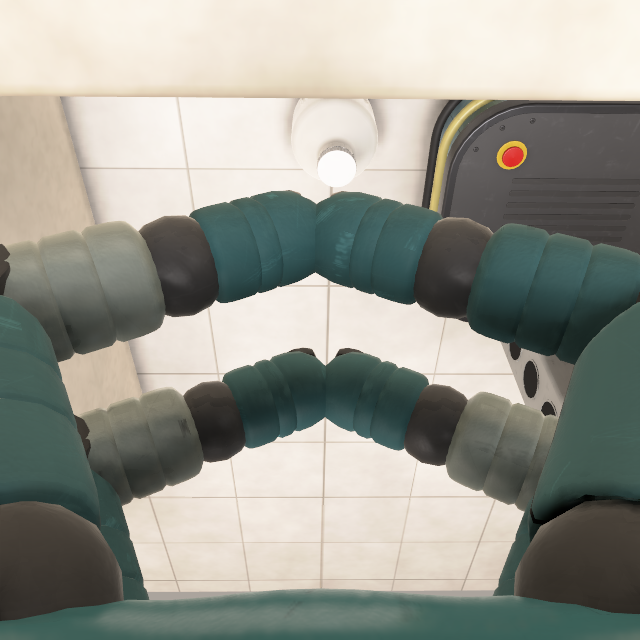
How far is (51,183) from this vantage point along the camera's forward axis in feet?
3.36

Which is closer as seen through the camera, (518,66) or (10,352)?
(10,352)

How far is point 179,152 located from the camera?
113.9 centimetres

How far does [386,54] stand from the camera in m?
0.18

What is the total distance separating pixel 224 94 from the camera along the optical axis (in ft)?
0.61

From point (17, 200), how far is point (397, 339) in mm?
928

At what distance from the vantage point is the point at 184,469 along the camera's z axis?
0.338 ft

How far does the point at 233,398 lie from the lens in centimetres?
10.9

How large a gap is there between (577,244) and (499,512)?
6.996 ft

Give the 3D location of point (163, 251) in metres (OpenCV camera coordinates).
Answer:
(-0.023, -0.010, 0.081)

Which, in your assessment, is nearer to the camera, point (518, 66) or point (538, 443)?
point (538, 443)

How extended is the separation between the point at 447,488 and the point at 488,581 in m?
0.73

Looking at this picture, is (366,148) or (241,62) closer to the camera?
(241,62)

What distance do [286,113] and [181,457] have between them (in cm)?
107.9

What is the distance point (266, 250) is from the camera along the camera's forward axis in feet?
0.28

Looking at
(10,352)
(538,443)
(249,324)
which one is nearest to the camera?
(10,352)

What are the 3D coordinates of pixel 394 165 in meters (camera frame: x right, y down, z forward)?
(0.155, -0.322, 1.161)

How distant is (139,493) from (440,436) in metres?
0.06

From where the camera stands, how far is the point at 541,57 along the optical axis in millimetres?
178

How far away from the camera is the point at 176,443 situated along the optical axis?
0.331 feet

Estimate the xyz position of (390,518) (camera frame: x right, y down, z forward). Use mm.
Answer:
(255, 718, 2018)

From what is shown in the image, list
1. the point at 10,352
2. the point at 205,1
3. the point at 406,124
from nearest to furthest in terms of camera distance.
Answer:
1. the point at 10,352
2. the point at 205,1
3. the point at 406,124

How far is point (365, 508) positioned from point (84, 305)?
2023 mm
